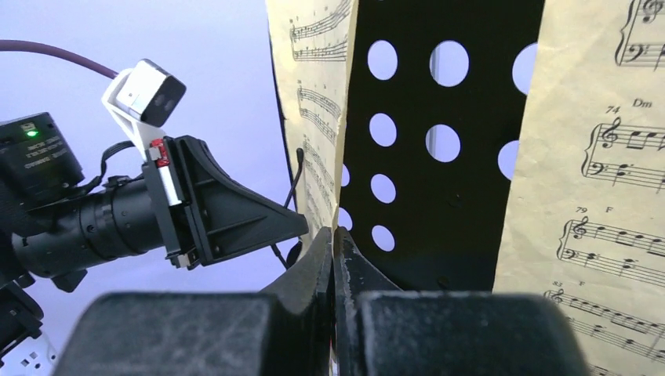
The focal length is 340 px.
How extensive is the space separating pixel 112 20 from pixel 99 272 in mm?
485

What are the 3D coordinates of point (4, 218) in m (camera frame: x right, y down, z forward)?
(-0.227, 0.019, 0.230)

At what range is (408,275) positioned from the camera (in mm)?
255

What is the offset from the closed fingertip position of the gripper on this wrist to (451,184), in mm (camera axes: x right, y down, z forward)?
(68, -23, 48)

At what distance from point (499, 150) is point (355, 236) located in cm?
14.6

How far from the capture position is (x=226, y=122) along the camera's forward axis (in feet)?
2.18

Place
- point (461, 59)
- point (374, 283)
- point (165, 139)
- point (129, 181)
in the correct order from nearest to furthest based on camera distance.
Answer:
1. point (374, 283)
2. point (461, 59)
3. point (165, 139)
4. point (129, 181)

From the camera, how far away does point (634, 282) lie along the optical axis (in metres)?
0.14

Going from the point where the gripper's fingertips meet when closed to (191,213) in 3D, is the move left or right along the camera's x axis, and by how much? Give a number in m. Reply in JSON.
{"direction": "left", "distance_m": 0.106}

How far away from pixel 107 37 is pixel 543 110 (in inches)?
25.31

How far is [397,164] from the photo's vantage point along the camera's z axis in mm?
222

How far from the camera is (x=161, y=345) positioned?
31mm

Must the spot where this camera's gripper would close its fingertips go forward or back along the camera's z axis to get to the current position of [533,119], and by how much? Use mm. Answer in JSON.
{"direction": "back", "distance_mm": 22}

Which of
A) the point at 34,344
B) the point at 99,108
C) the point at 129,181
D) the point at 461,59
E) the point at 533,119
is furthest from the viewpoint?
the point at 99,108

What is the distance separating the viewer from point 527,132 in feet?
0.42

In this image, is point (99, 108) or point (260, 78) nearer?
point (99, 108)

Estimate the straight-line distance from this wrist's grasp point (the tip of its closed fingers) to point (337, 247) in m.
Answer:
0.03

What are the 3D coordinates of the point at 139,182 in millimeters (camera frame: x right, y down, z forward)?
(-152, -8, 261)

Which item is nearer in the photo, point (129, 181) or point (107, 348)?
point (107, 348)

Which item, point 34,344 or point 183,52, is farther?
point 183,52

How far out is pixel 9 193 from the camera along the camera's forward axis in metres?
0.22

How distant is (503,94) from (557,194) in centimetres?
5.3

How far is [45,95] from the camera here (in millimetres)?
532

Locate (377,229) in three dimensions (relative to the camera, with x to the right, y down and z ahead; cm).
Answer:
(3.2, 2.9, 26.2)

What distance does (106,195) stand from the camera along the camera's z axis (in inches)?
10.07

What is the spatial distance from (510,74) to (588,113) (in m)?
0.04

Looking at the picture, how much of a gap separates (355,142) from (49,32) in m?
0.57
